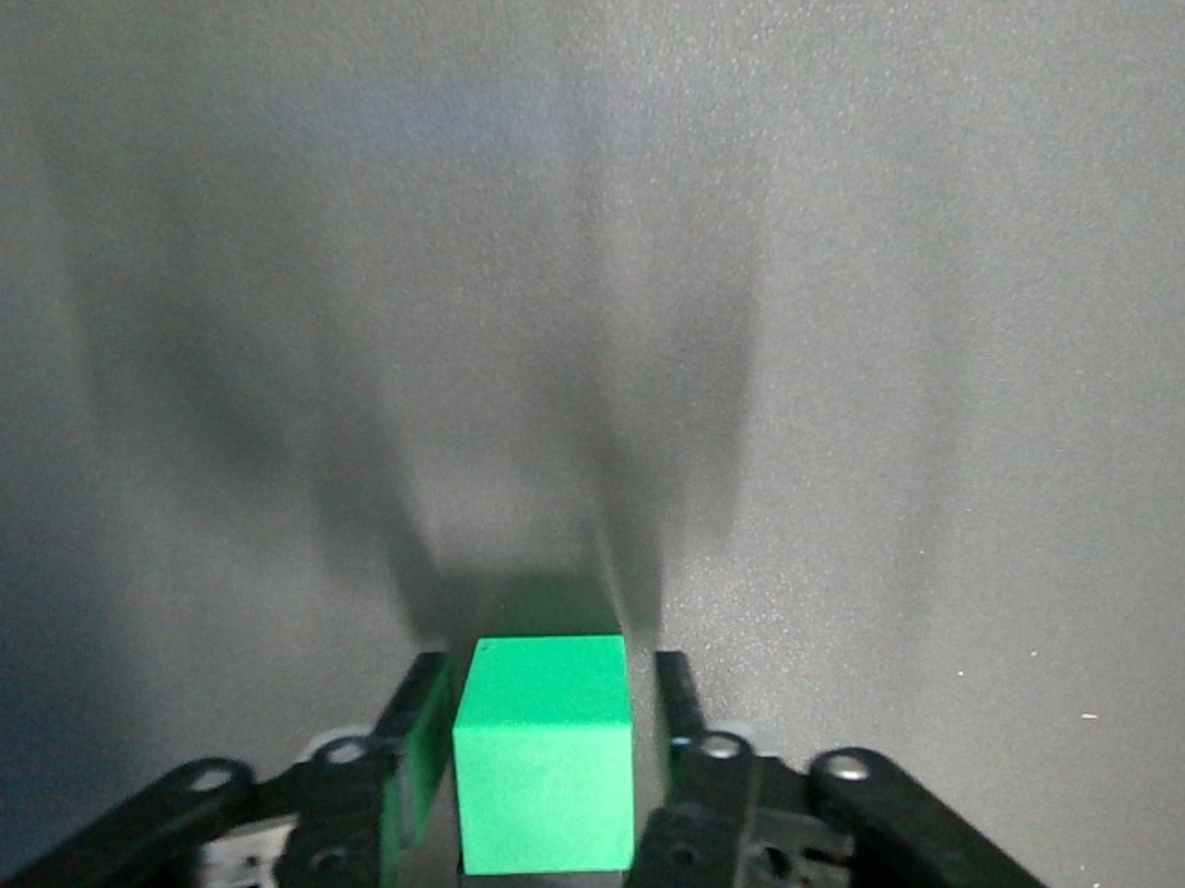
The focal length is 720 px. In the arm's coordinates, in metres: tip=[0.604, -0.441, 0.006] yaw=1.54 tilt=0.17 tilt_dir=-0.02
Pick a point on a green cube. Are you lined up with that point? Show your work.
Green cube: pixel (545, 720)
Going straight down, the gripper lands at: (553, 723)
Gap right in the picture ≈ 0.000 m
Gap up in the picture ≈ 0.018 m
Picture right, in the arm's axes = (cos(yaw), sin(yaw)) = (cos(1.54), sin(1.54)) = (0.031, 1.000)
Picture up, in the arm's axes = (-sin(yaw), cos(yaw)) = (-1.000, 0.031)
Move = gap right × picture right + gap up × picture up = 0.000 × (0.031, 1.000) + 0.018 × (-1.000, 0.031) = (-0.018, 0.001) m
Goal = tip + move = (0.604, -0.441) + (-0.018, 0.001) = (0.586, -0.440) m
Distance to move = √((-0.018)² + 0.001²) = 0.018 m
Lined up (within 0.02 m)? 0.018 < 0.02, so yes
